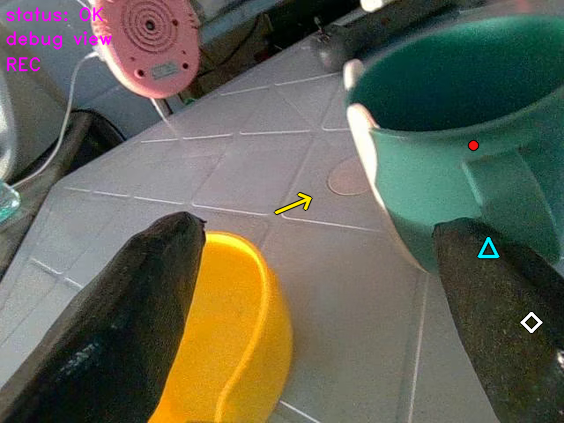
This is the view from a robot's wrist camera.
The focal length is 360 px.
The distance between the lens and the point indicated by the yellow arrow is 10.2 inches.
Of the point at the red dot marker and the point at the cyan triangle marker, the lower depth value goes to the point at the cyan triangle marker.
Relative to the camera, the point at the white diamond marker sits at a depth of 2.4 inches.
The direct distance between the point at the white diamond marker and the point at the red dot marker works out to 2.1 inches.
